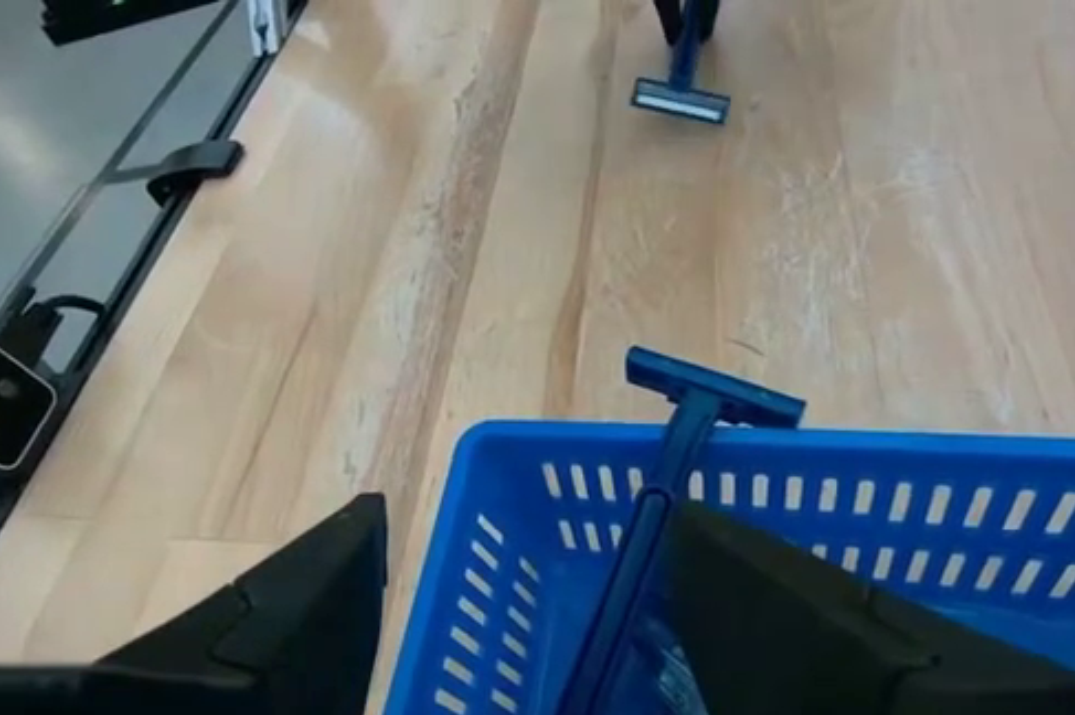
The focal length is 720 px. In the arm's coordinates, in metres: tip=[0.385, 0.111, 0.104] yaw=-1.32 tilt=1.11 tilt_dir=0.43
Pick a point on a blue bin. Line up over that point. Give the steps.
Blue bin: at (990, 526)
Spot straight below the gripper: (587, 649)
Error right in the image ≈ 0.086 m
Error up in the image ≈ 0.020 m
Image right, in the arm's axes = (cos(yaw), sin(yaw)) = (cos(-1.32), sin(-1.32)) = (0.248, -0.969)
Image up, in the arm's axes = (-sin(yaw), cos(yaw)) = (0.969, 0.248)
Move = error right × image right + error up × image up = 0.086 × (0.248, -0.969) + 0.020 × (0.969, 0.248) = (0.041, -0.078) m
Goal = tip + move = (0.385, 0.111) + (0.041, -0.078) = (0.426, 0.033) m
Distance to move = √(0.041² + (-0.078)²) = 0.088 m
Lined up already (within 0.02 m)? 0.088 ≥ 0.02, so no
